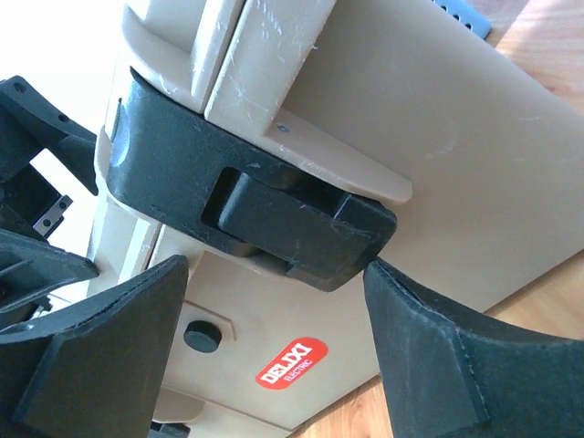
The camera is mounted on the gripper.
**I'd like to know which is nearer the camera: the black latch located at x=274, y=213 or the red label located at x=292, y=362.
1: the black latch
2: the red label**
1

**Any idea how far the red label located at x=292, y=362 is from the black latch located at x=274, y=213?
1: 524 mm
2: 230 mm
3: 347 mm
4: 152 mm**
4

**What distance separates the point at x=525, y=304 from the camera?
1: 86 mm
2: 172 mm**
2

